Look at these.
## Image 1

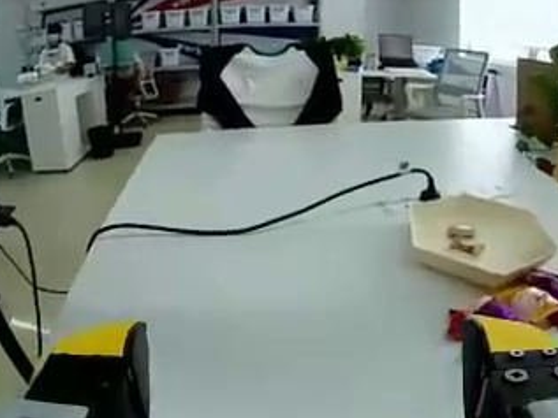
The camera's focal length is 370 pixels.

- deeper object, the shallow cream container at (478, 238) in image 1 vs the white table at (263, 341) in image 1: The shallow cream container.
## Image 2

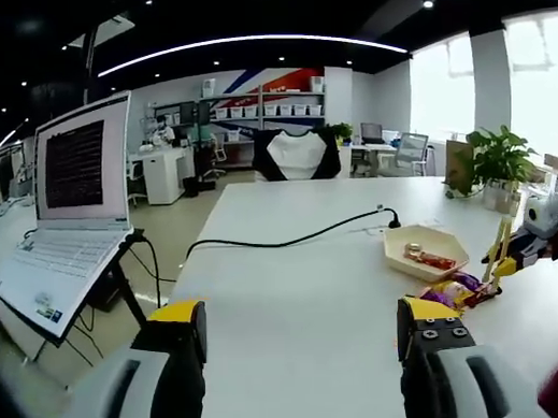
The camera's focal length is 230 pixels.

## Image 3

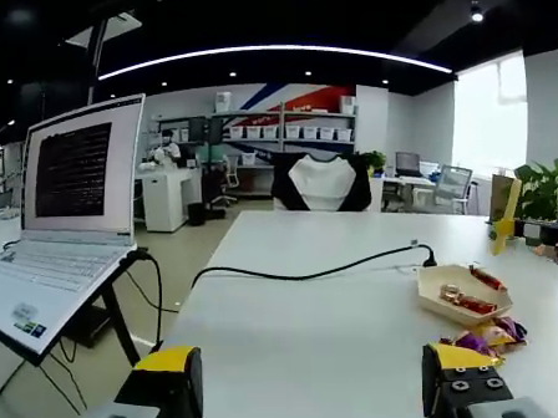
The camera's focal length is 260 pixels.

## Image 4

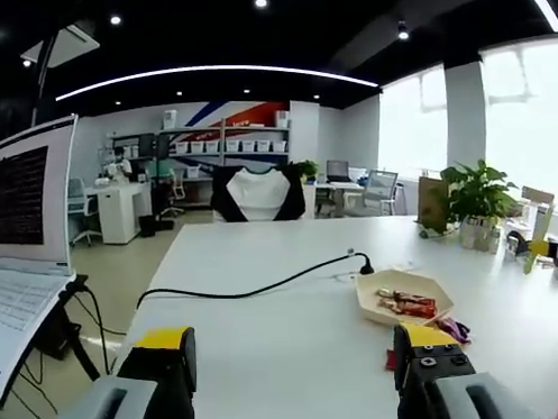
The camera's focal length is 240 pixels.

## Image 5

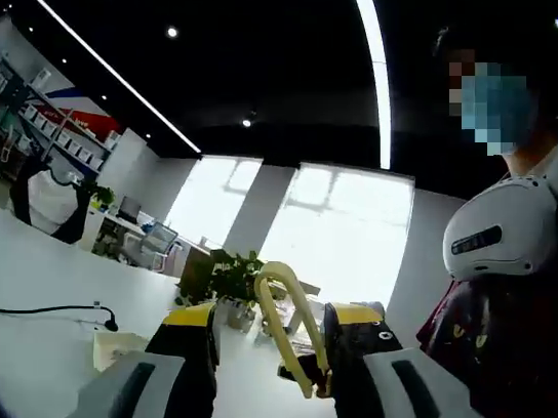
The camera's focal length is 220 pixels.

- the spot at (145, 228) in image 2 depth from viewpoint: 238cm.
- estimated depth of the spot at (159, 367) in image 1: 30cm.
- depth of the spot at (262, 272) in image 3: 55cm.
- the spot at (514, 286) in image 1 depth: 35cm.
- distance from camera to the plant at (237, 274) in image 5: 92cm.
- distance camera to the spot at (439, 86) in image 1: 262cm.
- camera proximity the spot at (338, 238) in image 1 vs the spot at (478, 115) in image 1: The spot at (338, 238) in image 1.
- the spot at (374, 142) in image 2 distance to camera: 303cm.
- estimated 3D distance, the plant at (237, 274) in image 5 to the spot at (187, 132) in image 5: 371cm.
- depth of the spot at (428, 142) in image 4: 277cm.
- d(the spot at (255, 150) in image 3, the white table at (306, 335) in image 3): 488cm.
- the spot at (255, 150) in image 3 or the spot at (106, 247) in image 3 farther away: The spot at (255, 150) in image 3.
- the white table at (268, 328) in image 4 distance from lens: 36cm.
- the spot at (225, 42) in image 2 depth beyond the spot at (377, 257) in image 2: 298cm.
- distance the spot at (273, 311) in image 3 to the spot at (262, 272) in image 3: 15cm.
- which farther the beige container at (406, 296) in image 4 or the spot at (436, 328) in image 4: The beige container at (406, 296) in image 4.
